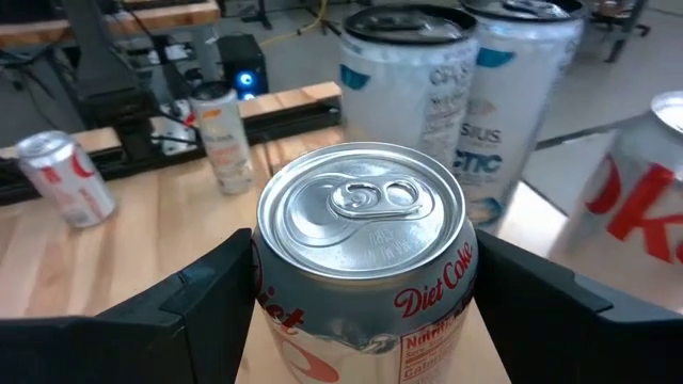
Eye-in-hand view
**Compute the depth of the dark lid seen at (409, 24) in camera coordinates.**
The depth is 13.6 cm.

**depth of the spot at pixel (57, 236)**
The spot at pixel (57, 236) sits about 46.7 cm away.

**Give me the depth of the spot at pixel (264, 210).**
It's about 8.9 cm away.

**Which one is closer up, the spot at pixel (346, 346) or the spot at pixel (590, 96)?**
The spot at pixel (346, 346) is nearer the lens.

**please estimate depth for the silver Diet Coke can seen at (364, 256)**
Approximately 7.7 cm.

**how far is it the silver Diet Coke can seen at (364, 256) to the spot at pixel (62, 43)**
Roughly 159.2 cm in a straight line.

